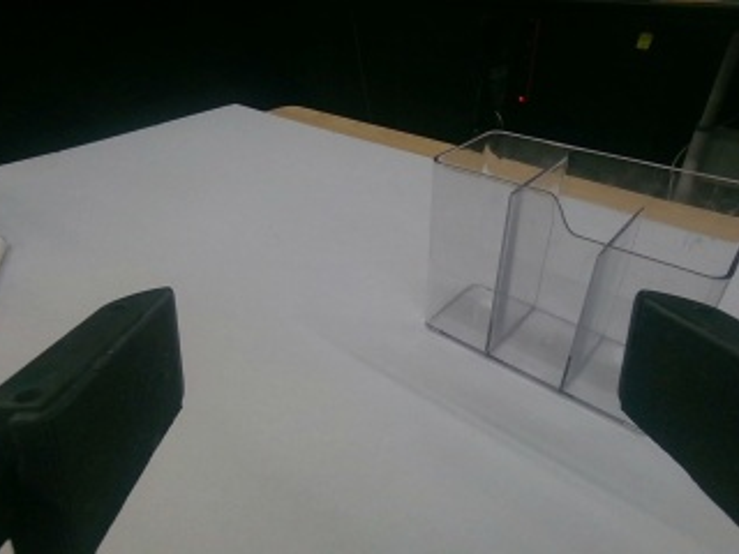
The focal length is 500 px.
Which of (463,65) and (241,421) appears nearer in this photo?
(241,421)

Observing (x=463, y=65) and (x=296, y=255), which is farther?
(x=463, y=65)

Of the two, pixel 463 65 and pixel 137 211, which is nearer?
pixel 137 211

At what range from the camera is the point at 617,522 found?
19.6 centimetres

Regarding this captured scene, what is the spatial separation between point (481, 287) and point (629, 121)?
1850 millimetres

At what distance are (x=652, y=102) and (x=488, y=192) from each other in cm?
180.6

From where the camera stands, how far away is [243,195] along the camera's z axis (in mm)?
454

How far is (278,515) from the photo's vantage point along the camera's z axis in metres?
0.195

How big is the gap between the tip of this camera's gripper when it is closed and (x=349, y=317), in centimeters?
19.0

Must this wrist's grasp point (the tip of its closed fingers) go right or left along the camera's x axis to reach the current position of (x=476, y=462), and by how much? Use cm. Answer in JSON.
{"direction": "right", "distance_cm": 4.3}

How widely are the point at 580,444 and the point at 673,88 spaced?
178.4 centimetres

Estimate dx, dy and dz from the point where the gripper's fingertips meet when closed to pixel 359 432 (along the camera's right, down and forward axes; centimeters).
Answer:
(-0.8, 6.5, 11.7)

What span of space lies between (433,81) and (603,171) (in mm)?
1543

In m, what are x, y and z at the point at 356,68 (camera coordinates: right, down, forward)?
(-0.042, -0.655, 1.569)

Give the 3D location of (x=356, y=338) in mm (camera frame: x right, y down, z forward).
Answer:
(-8, 35, 285)

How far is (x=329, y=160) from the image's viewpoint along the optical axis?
52.8cm

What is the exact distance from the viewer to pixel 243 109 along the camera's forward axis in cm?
70.3

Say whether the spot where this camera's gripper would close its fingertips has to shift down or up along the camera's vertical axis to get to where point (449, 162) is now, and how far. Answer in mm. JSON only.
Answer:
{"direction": "up", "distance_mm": 62}

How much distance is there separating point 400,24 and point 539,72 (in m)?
0.824

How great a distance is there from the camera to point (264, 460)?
0.216m

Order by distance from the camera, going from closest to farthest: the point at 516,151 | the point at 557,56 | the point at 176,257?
the point at 516,151
the point at 176,257
the point at 557,56

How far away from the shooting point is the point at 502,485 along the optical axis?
0.683 feet

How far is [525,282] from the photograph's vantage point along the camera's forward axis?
0.234 meters

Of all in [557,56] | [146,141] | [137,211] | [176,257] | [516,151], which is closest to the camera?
[516,151]

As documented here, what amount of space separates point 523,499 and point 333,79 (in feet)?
5.074

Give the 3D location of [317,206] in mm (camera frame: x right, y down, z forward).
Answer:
(-45, -61, 431)

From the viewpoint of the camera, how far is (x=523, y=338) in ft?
0.819
